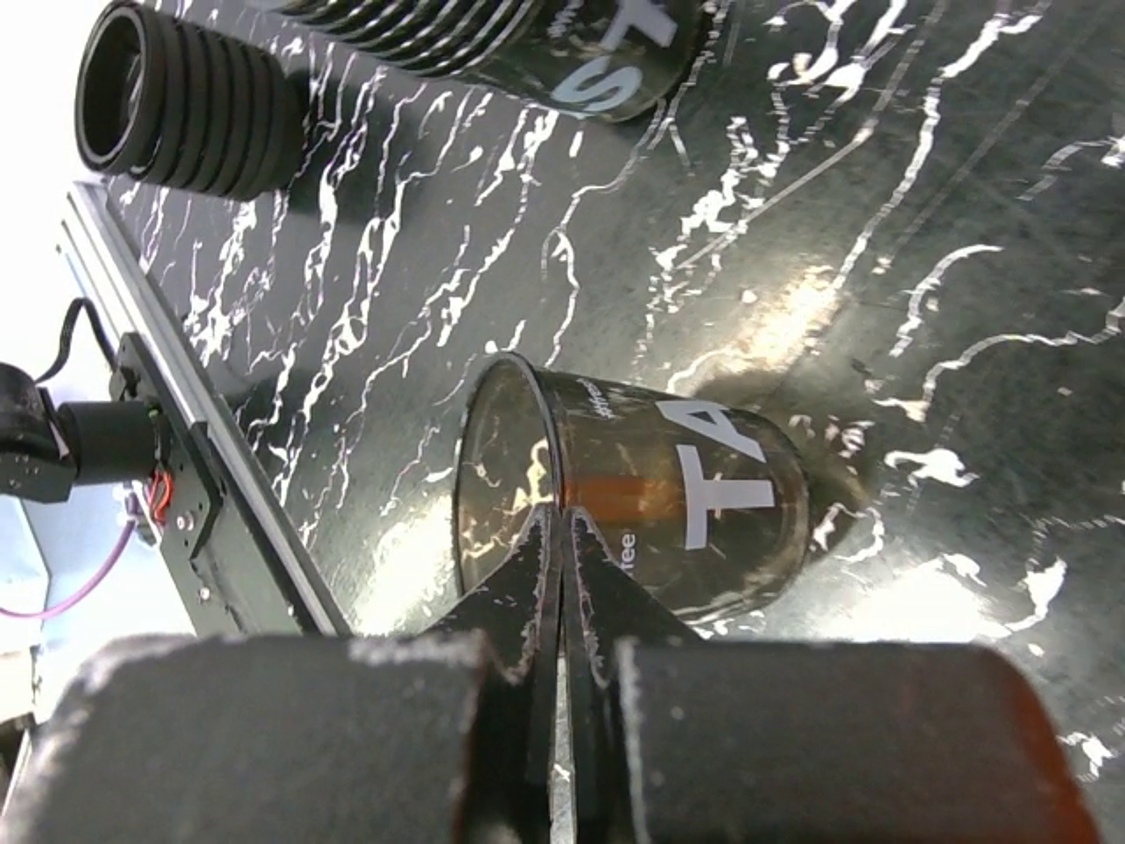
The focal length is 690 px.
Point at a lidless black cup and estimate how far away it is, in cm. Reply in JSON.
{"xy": [693, 487], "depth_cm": 18.0}
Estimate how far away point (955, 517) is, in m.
0.20
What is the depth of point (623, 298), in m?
0.27
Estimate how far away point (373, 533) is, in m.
0.38
